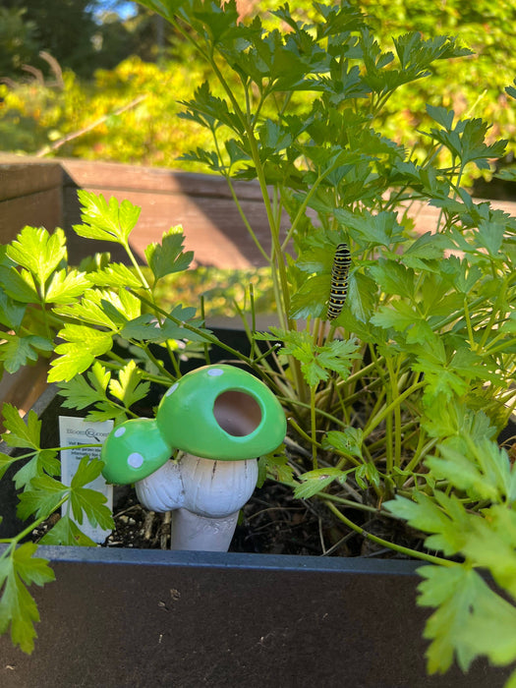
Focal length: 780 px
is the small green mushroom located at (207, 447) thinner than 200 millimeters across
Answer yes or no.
Yes
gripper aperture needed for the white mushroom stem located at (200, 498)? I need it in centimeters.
7.2 centimeters
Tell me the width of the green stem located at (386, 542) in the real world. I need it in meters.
roughly 0.004 meters
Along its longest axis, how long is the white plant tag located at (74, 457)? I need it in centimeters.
It's 9.5 centimeters long.
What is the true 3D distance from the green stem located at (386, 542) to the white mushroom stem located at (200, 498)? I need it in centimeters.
I'd say 12.2 centimeters.
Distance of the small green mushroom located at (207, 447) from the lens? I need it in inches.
Around 18.6 inches.
